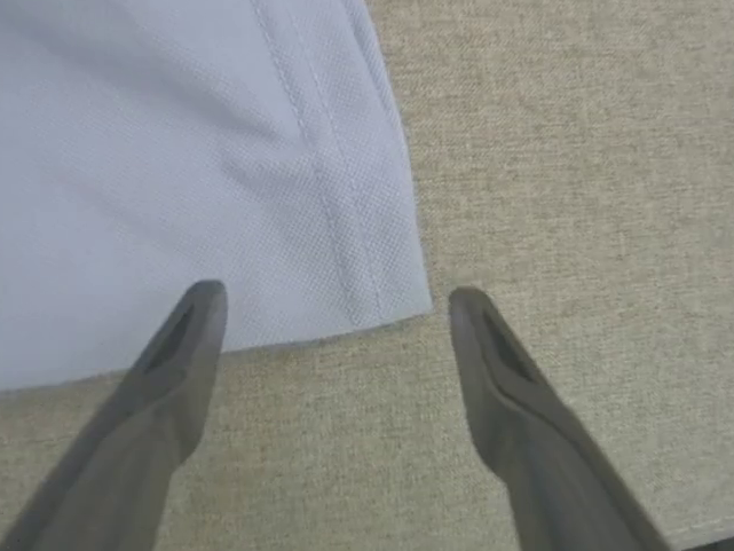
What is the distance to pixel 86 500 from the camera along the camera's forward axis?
0.203ft

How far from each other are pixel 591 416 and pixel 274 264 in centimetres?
9.0

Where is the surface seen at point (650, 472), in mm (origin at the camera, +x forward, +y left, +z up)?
(155, -73, -51)

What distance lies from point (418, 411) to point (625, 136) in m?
0.089

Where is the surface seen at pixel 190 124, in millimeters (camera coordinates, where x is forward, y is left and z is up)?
(117, 38, 33)

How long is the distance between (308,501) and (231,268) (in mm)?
54

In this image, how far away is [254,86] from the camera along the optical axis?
116 millimetres

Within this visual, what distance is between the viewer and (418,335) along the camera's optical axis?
0.135 m

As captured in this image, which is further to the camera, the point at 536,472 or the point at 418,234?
the point at 418,234

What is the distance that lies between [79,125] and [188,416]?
70mm

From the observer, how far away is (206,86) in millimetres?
114

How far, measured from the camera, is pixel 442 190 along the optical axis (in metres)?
0.137

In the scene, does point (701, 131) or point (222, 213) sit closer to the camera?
point (222, 213)

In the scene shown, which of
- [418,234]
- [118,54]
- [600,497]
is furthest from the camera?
[418,234]

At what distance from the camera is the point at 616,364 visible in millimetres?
152

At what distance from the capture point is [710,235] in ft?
0.521

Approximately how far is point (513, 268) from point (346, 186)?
0.048m

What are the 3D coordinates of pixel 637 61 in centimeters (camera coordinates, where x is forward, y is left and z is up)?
(15.2, -7.2, 5.7)

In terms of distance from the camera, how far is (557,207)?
5.71 inches

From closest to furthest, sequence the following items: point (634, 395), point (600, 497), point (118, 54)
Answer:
point (600, 497)
point (118, 54)
point (634, 395)

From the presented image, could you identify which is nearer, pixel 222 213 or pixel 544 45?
pixel 222 213

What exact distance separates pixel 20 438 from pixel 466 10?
0.141 metres

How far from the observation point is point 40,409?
0.112 meters
